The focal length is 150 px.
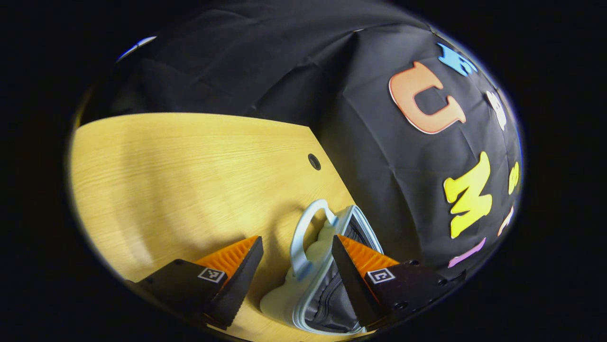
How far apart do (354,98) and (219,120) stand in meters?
0.415

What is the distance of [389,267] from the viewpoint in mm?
62

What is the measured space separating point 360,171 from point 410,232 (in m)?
0.350

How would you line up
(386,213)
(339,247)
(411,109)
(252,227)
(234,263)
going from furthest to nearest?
(386,213)
(411,109)
(252,227)
(339,247)
(234,263)

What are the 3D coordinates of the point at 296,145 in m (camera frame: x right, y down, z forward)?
(-0.016, -0.072, 0.349)

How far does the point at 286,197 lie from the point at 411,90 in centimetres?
54.2

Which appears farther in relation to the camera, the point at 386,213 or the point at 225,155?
the point at 386,213

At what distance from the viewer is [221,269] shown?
2.57 inches

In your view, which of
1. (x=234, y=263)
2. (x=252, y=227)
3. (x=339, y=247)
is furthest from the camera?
(x=252, y=227)

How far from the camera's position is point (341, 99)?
1.418 ft

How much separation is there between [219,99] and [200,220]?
52.0 centimetres

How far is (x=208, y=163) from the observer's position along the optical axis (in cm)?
14.6

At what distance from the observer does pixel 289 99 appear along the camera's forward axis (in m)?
0.496

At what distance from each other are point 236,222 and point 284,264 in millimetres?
82

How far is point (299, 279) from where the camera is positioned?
10.8 centimetres

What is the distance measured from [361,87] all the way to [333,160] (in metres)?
0.307

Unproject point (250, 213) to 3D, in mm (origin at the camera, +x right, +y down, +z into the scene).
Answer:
(-60, 52, 160)

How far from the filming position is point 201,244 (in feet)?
0.310

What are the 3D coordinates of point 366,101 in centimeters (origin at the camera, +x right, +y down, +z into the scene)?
(20.4, -25.8, 40.4)

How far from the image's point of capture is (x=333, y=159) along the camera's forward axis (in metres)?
0.498

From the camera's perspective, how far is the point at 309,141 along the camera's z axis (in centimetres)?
44.0

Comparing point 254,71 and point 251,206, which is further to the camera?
point 254,71

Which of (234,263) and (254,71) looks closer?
(234,263)
